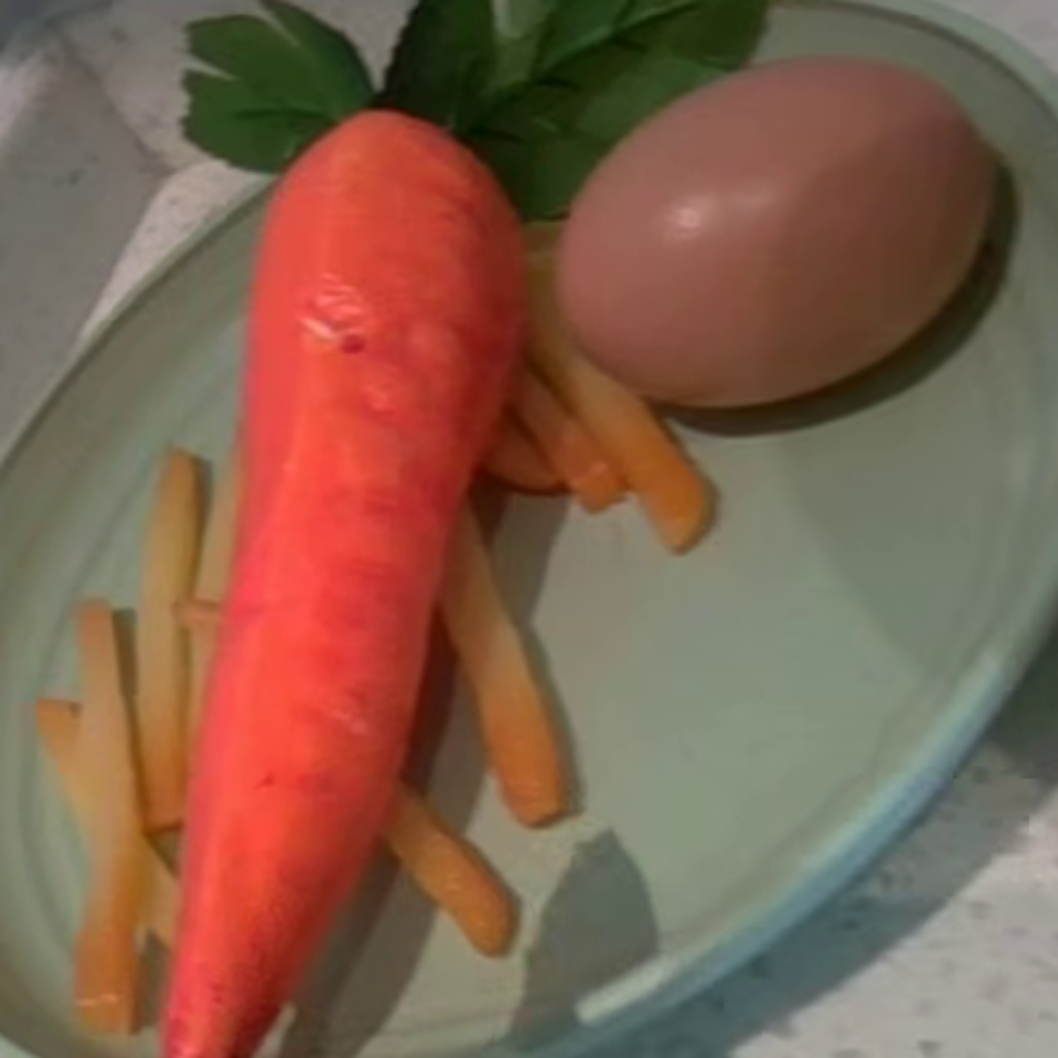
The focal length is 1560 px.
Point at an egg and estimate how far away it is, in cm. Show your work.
Position in the image: (784, 211)
Edge pixels: (574, 332), (975, 131)
Apparent size = sqrt((975 - 574)^2 + (332 - 131)^2) = 449 px
Real size: about 5.8 cm
Depth = focal length * real size / apparent size = 1560 * 5.8 / 449 = 20.2 cm
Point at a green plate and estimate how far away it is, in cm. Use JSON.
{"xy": [784, 669], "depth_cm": 20.1}
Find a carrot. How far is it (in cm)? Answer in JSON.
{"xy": [390, 247], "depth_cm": 22.1}
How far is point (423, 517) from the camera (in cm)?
21.3
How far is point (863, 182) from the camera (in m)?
0.198
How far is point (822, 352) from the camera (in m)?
0.208
